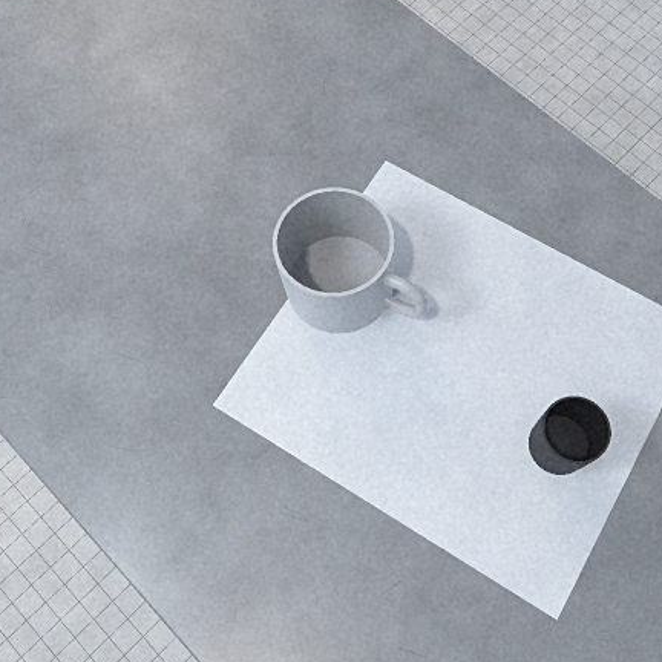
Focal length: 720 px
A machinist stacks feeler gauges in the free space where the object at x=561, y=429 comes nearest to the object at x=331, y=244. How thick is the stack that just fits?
11 cm

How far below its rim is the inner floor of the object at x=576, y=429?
5 cm

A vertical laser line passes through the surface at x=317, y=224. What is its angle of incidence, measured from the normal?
90°

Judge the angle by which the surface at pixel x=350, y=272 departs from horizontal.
0°

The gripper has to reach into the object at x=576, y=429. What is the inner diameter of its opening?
4 cm

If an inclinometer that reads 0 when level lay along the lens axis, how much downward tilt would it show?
70°

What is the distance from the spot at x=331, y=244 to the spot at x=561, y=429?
24 cm

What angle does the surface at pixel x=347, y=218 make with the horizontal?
90°

